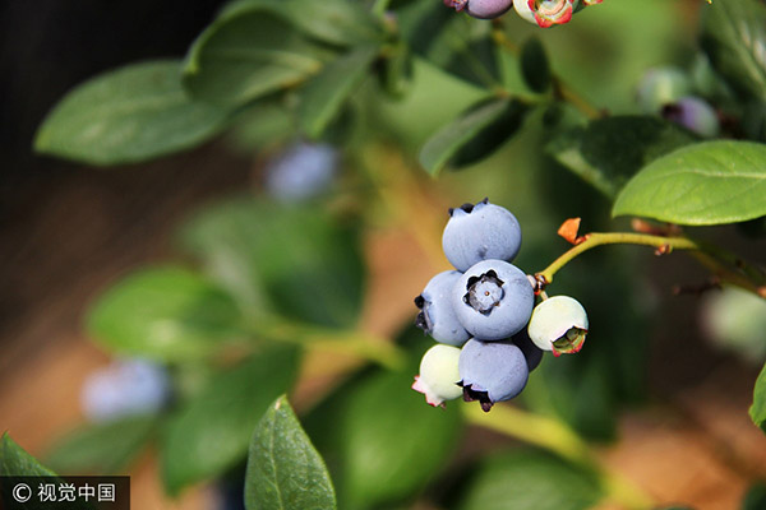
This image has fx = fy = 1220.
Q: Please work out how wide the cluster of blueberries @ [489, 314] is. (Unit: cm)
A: about 3.0 centimeters
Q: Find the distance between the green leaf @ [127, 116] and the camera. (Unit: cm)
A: about 29.7 centimeters
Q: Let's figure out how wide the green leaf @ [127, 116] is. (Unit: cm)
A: about 2.2 centimeters
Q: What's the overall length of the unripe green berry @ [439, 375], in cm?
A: about 1.1 centimeters
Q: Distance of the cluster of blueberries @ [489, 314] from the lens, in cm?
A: about 21.2 centimeters
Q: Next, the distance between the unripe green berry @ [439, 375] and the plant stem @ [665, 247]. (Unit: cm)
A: about 5.1 centimeters
